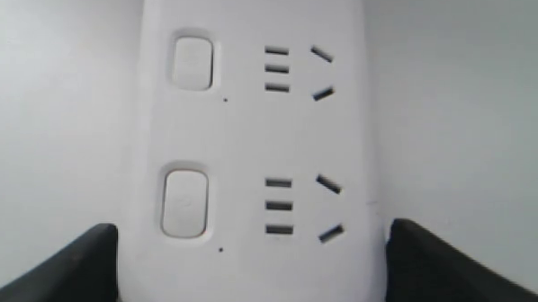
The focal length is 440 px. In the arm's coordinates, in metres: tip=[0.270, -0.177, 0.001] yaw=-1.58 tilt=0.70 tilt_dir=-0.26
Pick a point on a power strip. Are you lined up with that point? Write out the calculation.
Power strip: pixel (253, 240)
Going straight down, the gripper lands at: (254, 271)
Offset right in the image ≈ -0.002 m
Offset up in the image ≈ 0.007 m
Image right, in the arm's axes = (cos(yaw), sin(yaw)) = (cos(-1.58), sin(-1.58)) = (-0.009, -1.000)
Image up, in the arm's axes = (-sin(yaw), cos(yaw)) = (1.000, -0.009)
Move = offset right × image right + offset up × image up = -0.002 × (-0.009, -1.000) + 0.007 × (1.000, -0.009) = (0.007, 0.002) m
Goal = tip + move = (0.270, -0.177) + (0.007, 0.002) = (0.277, -0.175) m
Length of the move = √(0.007² + 0.002²) = 0.007 m
Lined up (within 0.02 m)? 0.007 < 0.02, so yes
